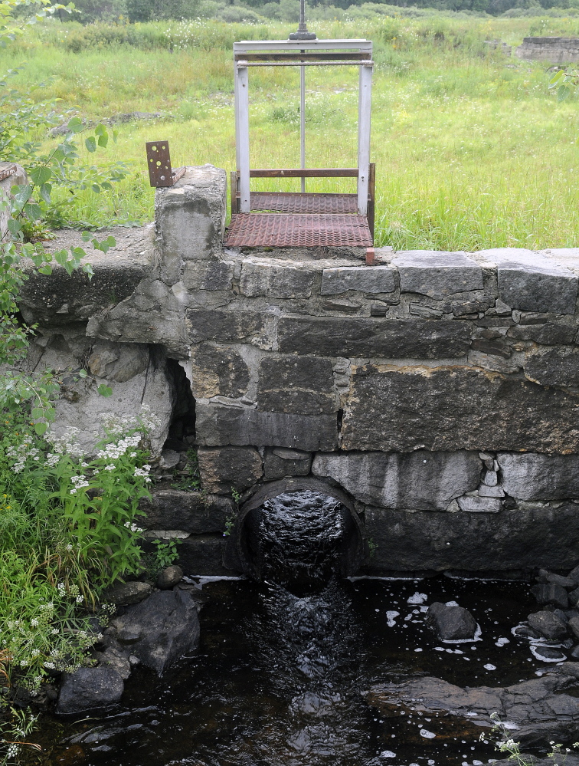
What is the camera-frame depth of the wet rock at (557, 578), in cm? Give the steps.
Edges: (538, 572), (578, 585)
Actual size parallel to the image plane ~ 29.3 cm
Size in pixels = sqrt((578 - 538)**2 + (585 - 572)**2) = 42 px
Focal length ~ 650 px
Depth = focal length * actual size / size in pixels = 650 * 29.3 / 42 = 453.5 cm
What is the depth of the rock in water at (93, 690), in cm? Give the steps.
Edges: (58, 696), (123, 681)
Actual size parallel to the image plane ~ 36.5 cm
Size in pixels = sqrt((123 - 58)**2 + (696 - 681)**2) = 67 px
Depth = focal length * actual size / size in pixels = 650 * 36.5 / 67 = 354.1 cm
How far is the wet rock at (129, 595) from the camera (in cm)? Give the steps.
Edges: (101, 596), (151, 590)
Actual size parallel to the image plane ~ 32.5 cm
Size in pixels = sqrt((151 - 101)**2 + (596 - 590)**2) = 50 px
Depth = focal length * actual size / size in pixels = 650 * 32.5 / 50 = 422.5 cm
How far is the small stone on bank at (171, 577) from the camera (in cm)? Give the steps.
Edges: (157, 587), (180, 568)
Actual size parallel to the image plane ~ 20.5 cm
Size in pixels = sqrt((180 - 157)**2 + (587 - 568)**2) = 30 px
Depth = focal length * actual size / size in pixels = 650 * 20.5 / 30 = 444.2 cm
